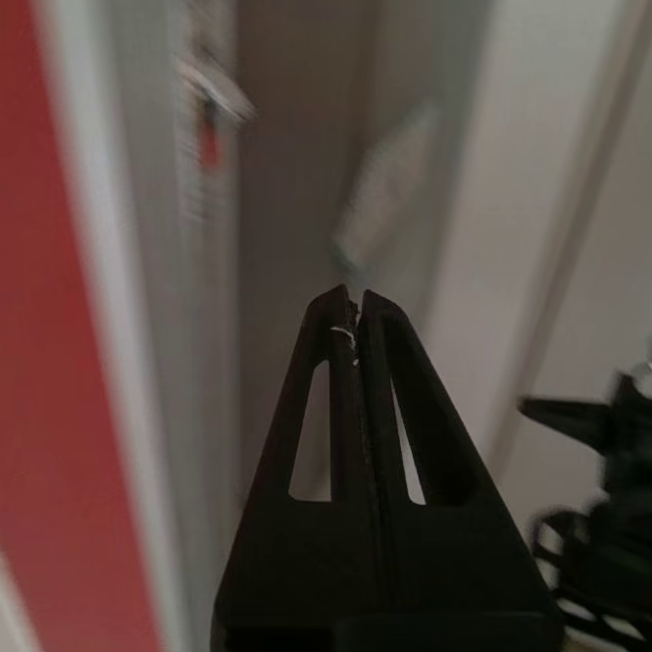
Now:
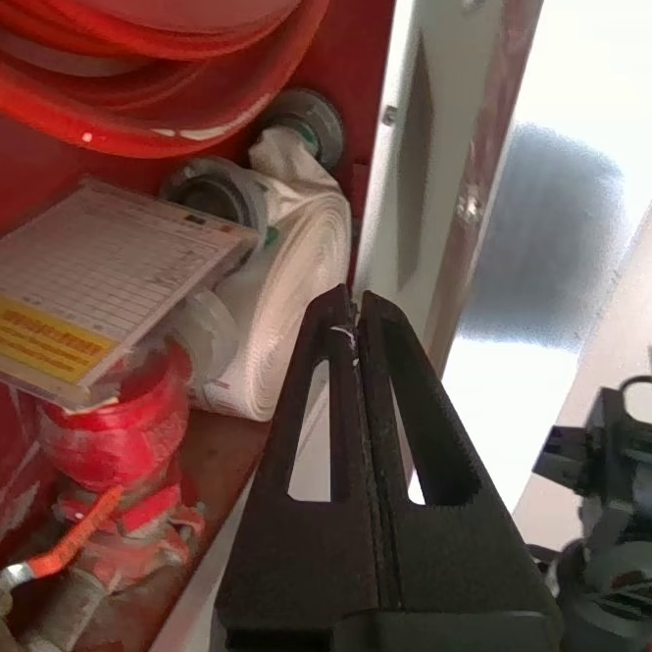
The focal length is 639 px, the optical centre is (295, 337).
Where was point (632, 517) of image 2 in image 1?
[638, 469]
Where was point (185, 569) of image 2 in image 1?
hidden
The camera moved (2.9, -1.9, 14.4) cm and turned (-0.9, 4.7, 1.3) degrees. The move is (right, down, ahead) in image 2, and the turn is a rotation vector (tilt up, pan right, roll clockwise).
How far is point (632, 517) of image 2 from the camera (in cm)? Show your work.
Same point in image 1: (638, 469)
Lens distortion: small
Corrected for the turn = (638, 469) rotated by (0.9, -4.7, -1.3) degrees = (575, 447)
Shift in y = 447 - 517 = -70 px
Pixels from centre = 447 - 337 = 110 px
Depth = (focal length · move down - pixels from centre · move ahead) / shift = (639 · (-1.9) - 110 · 14.4) / (-70) = (-1214.1 - 1584) / (-70) = -2798.1 / (-70) = 40.0 cm
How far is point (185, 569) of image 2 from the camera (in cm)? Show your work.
Same point in image 1: hidden, so can't triangulate
Depth ≈ 52.5 cm
